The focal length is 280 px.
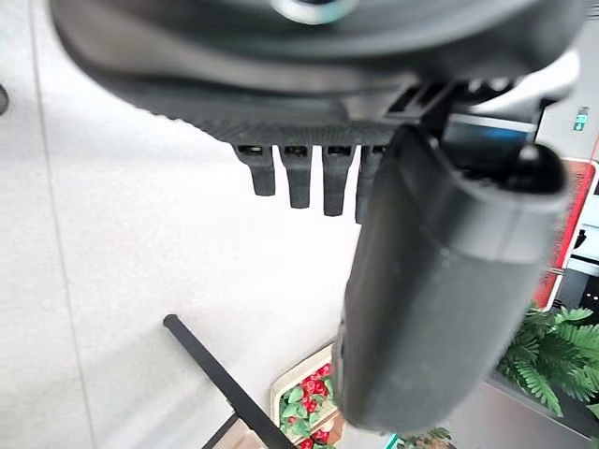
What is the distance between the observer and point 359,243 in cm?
8.4

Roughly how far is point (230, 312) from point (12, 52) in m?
0.662

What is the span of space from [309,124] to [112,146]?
567 millimetres

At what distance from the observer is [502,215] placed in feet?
0.175

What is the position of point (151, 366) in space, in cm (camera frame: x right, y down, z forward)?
(-38.5, 30.9, 66.4)

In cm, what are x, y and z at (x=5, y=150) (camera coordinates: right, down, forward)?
(-44.5, -11.9, 39.8)

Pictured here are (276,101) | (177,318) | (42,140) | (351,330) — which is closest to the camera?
(276,101)

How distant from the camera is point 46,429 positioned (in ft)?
1.749

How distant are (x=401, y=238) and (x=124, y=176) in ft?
1.966

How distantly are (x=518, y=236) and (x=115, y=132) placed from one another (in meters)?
0.612

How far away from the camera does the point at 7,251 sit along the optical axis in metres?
0.432

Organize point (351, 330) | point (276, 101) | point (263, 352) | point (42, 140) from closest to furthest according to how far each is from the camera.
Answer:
point (276, 101)
point (351, 330)
point (42, 140)
point (263, 352)

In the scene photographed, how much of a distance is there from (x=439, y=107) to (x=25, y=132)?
0.584m

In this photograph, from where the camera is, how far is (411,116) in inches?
2.56

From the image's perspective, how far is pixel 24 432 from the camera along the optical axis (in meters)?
0.507

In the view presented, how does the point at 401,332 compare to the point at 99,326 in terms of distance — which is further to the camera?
the point at 99,326

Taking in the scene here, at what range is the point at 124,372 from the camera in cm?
62.1

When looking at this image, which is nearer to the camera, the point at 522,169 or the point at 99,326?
the point at 522,169

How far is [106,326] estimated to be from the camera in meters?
0.571

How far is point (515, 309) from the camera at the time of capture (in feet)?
0.211

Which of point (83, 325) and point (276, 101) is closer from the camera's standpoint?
point (276, 101)

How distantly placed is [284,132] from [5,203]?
55.8 cm

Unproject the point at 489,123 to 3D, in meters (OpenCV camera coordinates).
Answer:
(0.036, -0.023, 0.060)
